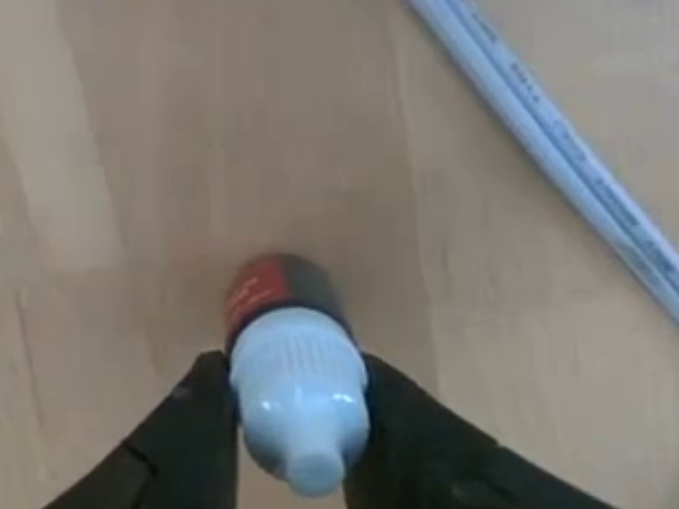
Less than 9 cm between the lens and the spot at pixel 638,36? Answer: No
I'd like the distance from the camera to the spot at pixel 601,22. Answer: 11.4 cm
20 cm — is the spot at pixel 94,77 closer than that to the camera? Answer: Yes
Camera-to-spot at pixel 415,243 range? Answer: 12.1 cm
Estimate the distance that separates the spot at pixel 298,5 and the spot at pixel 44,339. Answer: 6.8 cm
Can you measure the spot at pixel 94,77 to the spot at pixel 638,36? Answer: 8.1 cm
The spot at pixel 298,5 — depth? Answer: 10.5 cm
